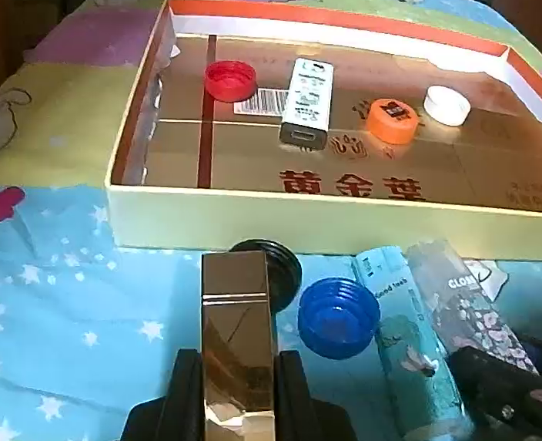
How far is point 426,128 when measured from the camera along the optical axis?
0.28 m

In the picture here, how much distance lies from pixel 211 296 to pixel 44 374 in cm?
7.4

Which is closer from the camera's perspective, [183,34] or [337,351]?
[337,351]

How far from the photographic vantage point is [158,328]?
165 mm

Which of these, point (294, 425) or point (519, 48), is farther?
point (519, 48)

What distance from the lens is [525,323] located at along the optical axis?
18.9 centimetres

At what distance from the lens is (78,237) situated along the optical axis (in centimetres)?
19.0

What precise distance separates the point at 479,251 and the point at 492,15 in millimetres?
541

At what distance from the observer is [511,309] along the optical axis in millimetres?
193

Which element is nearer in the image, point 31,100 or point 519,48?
point 31,100

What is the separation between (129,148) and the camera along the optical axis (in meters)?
0.21

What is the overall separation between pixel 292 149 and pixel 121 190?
108mm

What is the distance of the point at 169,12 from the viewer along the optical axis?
33.4 centimetres

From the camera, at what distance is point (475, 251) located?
20.8cm

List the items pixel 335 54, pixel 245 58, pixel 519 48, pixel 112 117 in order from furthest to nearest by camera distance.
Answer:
pixel 519 48 > pixel 335 54 > pixel 245 58 > pixel 112 117

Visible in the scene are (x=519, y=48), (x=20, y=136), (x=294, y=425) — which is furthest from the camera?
(x=519, y=48)

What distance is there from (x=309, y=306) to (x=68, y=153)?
0.15 metres

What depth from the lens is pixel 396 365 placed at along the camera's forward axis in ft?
0.54

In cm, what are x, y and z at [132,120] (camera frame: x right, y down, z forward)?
(-6.6, -4.8, 21.7)

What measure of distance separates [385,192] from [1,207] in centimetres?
18.9

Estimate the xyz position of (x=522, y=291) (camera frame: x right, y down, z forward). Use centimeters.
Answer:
(12.1, 3.3, 20.2)

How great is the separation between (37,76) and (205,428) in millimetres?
275

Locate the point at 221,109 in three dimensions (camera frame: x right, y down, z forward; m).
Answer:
(-0.028, -0.064, 0.265)
